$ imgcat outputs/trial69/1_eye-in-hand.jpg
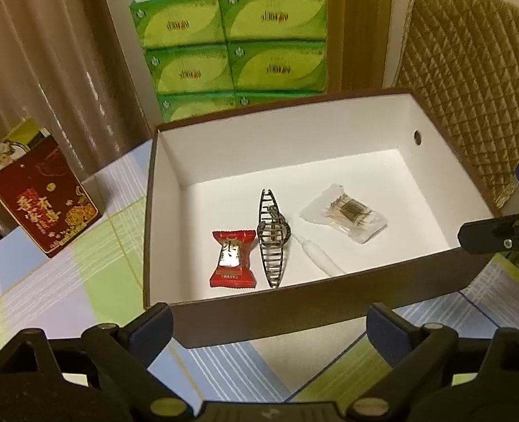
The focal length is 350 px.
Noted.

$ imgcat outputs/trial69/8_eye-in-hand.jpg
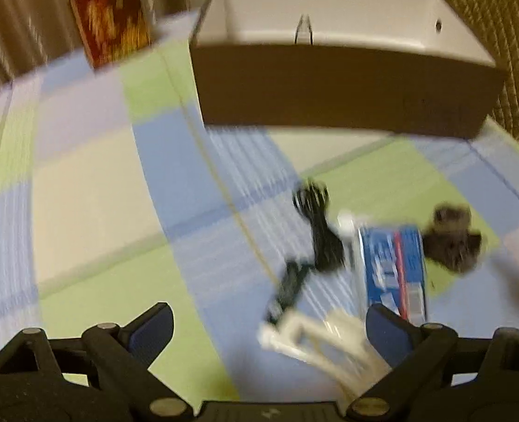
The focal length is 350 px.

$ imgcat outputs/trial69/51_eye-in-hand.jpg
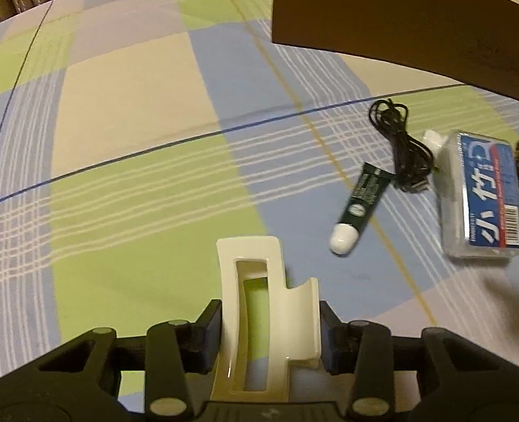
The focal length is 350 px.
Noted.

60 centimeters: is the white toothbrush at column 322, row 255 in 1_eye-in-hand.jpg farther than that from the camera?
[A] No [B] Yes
A

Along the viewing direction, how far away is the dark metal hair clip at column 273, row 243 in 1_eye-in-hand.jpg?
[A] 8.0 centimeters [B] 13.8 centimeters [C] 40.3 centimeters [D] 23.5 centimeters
C

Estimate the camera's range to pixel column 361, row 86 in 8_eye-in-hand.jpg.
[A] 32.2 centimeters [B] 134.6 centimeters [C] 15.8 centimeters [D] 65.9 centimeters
A

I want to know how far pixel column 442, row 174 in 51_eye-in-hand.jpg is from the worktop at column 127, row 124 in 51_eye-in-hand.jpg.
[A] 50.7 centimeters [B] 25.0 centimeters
B

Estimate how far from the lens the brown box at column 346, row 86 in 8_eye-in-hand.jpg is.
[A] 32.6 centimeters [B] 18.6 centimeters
A

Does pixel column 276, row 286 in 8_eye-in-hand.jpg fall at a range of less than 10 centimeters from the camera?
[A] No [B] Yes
A

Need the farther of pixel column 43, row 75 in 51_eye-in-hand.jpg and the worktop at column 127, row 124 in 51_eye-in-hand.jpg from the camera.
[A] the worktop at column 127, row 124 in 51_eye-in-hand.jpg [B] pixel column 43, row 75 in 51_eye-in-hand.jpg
B

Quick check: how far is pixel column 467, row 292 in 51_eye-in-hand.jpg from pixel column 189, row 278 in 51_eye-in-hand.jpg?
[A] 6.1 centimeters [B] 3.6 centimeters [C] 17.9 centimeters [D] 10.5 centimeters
C

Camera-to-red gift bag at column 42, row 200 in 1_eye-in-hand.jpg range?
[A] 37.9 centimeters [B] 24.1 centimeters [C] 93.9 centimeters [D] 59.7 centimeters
A

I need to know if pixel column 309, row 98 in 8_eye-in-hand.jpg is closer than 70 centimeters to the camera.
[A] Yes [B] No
A

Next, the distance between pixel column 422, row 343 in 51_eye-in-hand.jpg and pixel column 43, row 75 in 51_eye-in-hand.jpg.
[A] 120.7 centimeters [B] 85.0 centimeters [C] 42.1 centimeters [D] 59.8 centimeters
C

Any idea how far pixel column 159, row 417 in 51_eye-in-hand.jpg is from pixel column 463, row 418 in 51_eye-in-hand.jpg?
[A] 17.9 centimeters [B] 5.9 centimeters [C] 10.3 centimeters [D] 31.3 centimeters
B

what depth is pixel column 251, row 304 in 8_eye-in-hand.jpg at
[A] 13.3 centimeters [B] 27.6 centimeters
B

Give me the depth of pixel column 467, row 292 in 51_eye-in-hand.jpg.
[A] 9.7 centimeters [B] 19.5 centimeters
B

